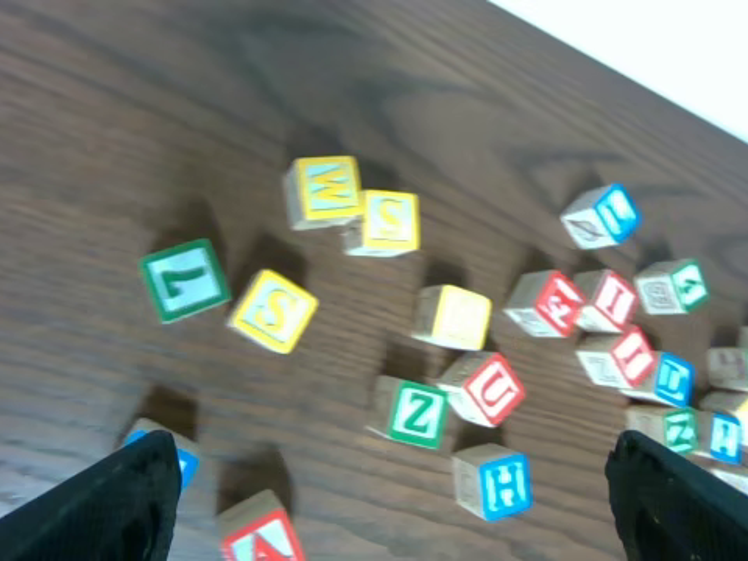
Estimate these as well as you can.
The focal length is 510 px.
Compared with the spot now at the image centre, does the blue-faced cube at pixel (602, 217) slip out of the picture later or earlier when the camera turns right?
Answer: Later.
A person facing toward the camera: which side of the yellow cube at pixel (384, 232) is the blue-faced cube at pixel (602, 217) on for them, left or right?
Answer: Left.
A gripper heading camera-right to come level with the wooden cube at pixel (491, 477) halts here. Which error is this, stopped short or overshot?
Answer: Stopped short.
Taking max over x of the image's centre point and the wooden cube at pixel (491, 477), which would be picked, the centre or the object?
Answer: The object.
